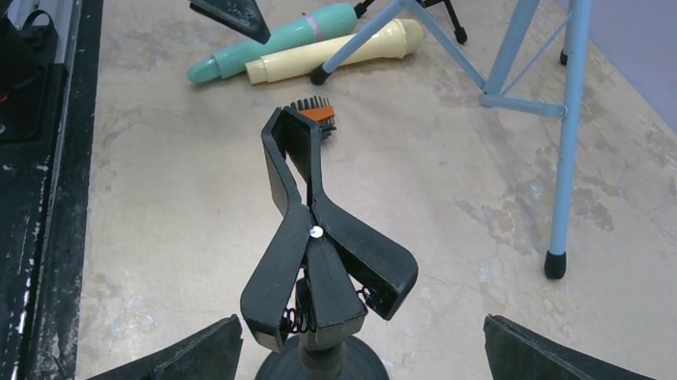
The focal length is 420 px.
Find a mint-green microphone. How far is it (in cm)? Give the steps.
Location: (329, 23)
Edges: (187, 74), (355, 13)
Size in pixels = √((355 - 187)² + (74 - 13)²) = 179 px
True size ≈ 23.3 cm
Distance = focal length × true size / size in pixels = 420 × 23.3 / 179 = 54.7 cm
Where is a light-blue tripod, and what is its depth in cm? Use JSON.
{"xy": [565, 110], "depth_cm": 35.0}
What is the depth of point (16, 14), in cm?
55.3
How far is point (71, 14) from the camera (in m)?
0.568
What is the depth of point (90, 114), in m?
0.475
